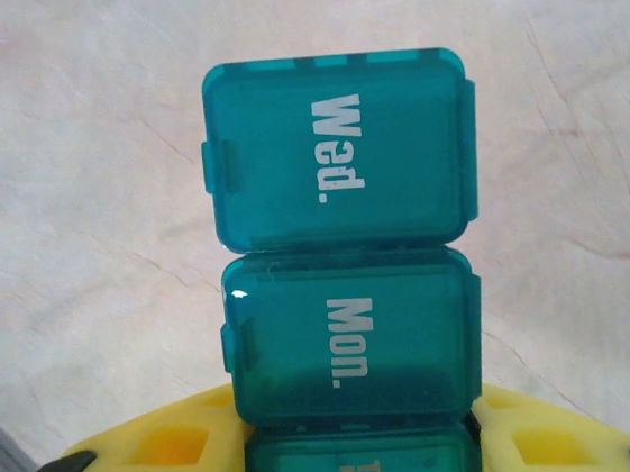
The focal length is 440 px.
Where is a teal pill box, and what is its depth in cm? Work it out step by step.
Position in the image: (335, 151)
Endpoints: (203, 158), (474, 144)
Span in pixels = √((474 - 203)² + (158 - 144)²) = 271 px
Actual span ≈ 4.0 cm
Distance = focal length · actual span / span in pixels = 440 · 4.0 / 271 = 6.5 cm
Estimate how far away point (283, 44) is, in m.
0.255
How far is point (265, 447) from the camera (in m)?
0.070
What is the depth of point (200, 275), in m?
0.252
